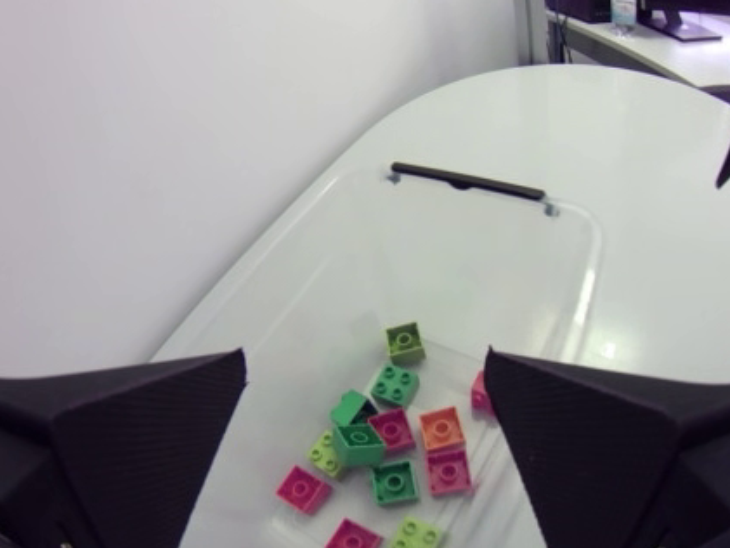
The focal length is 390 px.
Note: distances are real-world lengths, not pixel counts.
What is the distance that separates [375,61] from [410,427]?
0.636 m

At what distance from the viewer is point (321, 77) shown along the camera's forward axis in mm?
572

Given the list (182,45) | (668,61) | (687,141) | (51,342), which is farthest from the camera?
(668,61)

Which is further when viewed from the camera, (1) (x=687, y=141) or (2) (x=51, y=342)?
(1) (x=687, y=141)

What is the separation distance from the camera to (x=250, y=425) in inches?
9.82

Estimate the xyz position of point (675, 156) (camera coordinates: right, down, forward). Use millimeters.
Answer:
(490, -178, 457)

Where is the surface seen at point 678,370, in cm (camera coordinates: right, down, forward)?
(29.5, 9.4, 27.6)

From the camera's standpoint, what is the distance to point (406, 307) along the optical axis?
0.361 meters

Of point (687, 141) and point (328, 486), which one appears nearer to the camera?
point (328, 486)

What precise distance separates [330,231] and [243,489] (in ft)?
0.669

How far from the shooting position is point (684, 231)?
37.1 centimetres

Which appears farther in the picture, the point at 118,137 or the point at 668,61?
the point at 668,61

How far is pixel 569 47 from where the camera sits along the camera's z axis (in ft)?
3.529

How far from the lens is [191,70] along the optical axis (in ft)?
1.298

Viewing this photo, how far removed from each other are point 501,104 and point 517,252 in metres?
0.523

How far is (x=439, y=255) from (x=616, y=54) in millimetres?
1135

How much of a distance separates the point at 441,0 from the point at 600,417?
1.002 meters

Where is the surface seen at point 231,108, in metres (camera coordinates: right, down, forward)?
(-0.175, -0.216, 0.462)

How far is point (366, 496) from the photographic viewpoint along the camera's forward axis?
28.7 cm

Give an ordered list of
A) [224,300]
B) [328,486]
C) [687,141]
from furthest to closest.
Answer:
[687,141], [328,486], [224,300]

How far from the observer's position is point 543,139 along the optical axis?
55.1cm

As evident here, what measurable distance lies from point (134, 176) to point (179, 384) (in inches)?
15.95

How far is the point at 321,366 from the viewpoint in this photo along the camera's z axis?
0.988 feet
